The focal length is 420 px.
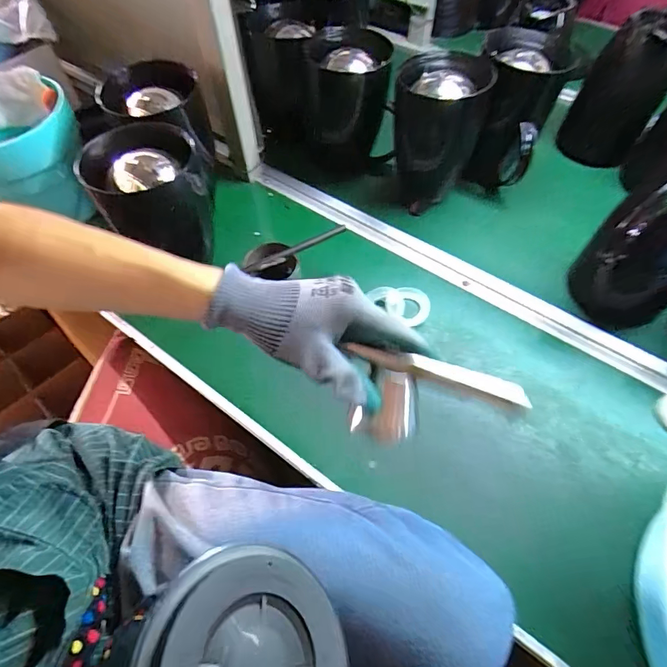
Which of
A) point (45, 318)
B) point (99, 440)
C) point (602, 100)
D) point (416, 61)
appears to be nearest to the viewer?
point (99, 440)

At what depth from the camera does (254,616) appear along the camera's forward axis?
0.792 ft

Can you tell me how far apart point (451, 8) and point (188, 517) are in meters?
1.17

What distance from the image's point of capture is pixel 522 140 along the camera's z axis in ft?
2.04

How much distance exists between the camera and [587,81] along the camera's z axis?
0.69 m

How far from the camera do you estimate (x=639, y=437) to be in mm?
482

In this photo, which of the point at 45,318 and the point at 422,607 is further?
the point at 45,318

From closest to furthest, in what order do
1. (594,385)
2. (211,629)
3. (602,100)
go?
(211,629)
(594,385)
(602,100)

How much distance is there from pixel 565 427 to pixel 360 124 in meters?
0.57

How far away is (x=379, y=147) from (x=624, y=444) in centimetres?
57.2

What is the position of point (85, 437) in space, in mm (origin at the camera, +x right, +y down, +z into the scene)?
(-265, 111, 449)

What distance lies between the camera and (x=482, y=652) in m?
0.29

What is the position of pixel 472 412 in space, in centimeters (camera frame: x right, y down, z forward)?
(16.5, 9.3, 49.6)

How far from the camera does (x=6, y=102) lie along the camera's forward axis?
639 mm

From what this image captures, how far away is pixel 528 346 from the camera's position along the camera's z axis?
0.55m

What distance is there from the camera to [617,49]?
64.5 cm

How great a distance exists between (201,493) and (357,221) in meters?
0.47

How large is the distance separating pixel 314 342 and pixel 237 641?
188mm

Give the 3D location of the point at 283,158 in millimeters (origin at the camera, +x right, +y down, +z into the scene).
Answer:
(-100, -350, 840)

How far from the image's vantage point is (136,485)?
392mm

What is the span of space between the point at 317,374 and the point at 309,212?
1.446ft

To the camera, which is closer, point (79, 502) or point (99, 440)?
point (79, 502)

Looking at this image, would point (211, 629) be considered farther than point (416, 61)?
No
